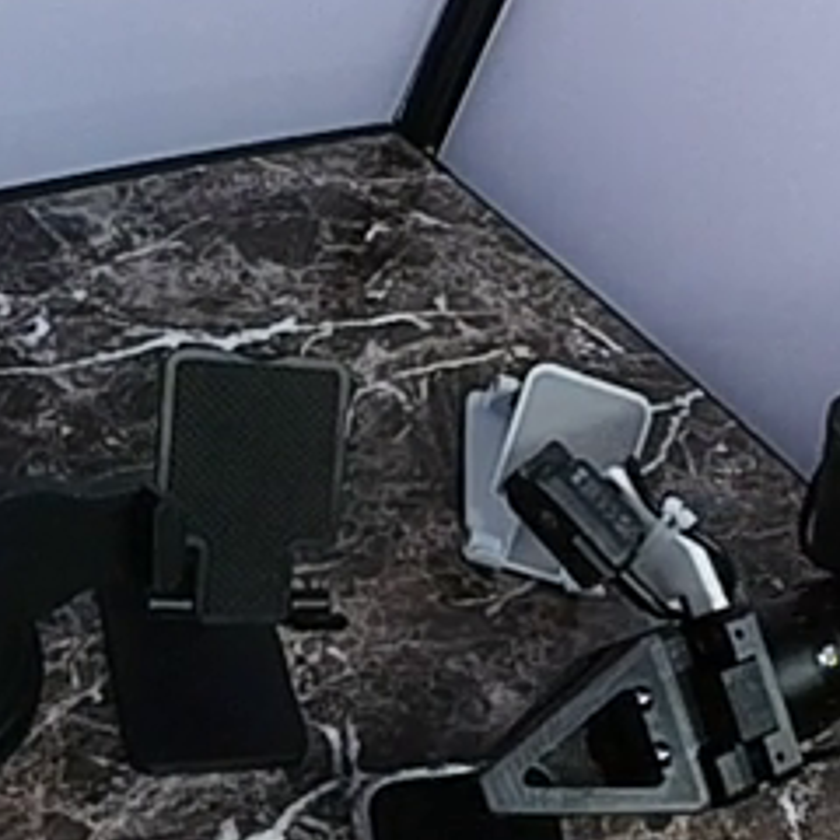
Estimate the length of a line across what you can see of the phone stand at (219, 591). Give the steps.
True size: about 15.4 cm
Opposite edges: (211, 771), (230, 355)
Size in pixels = sqrt((230 - 211)^2 + (771 - 355)^2) = 416 px
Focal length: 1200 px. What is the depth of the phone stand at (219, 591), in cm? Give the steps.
Distance from the camera = focal length * true size / size in pixels = 1200 * 15.4 / 416 = 44.4 cm
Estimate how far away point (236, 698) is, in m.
0.45
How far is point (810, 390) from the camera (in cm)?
75.0
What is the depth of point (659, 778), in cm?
38.5
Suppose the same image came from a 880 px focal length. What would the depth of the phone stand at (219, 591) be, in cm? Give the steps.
Distance from the camera = focal length * true size / size in pixels = 880 * 15.4 / 416 = 32.6 cm
